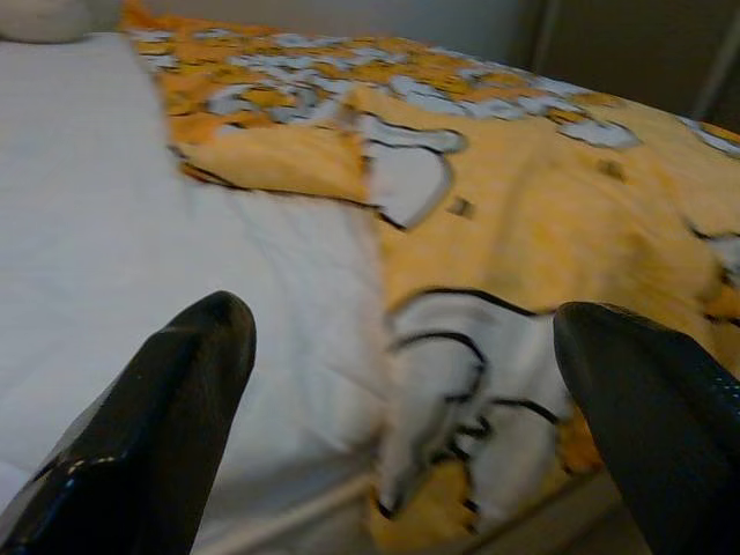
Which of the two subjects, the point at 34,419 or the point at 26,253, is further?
the point at 26,253

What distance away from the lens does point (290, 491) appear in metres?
0.288

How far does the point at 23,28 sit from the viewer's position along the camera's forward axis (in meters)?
0.910

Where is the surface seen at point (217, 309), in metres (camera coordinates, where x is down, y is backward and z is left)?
(0.007, -0.092, 0.030)

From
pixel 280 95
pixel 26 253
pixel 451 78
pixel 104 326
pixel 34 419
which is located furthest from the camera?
pixel 451 78

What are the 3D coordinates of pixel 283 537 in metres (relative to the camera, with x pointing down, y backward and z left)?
(0.167, -0.296, 0.054)

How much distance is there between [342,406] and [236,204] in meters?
0.225

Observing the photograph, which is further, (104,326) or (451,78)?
(451,78)

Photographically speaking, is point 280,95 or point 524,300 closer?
point 524,300

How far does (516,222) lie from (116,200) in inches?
14.15

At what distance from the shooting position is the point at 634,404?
0.076m

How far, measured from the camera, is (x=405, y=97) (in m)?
0.754

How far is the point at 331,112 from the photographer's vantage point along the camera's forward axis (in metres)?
0.660

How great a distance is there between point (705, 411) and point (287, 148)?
1.459 ft

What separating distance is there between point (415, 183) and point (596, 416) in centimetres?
34.4

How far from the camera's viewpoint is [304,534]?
0.302 m

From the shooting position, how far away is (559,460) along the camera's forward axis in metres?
0.414

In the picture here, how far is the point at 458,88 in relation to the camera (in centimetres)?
84.7

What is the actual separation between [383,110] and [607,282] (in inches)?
10.92

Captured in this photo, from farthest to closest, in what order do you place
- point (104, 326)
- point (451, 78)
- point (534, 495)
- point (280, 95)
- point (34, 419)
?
point (451, 78) → point (280, 95) → point (534, 495) → point (104, 326) → point (34, 419)

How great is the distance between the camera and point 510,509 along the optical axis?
1.277 ft

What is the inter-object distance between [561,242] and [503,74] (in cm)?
70.3

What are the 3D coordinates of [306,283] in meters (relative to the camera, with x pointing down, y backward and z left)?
(0.008, -0.354, 0.047)
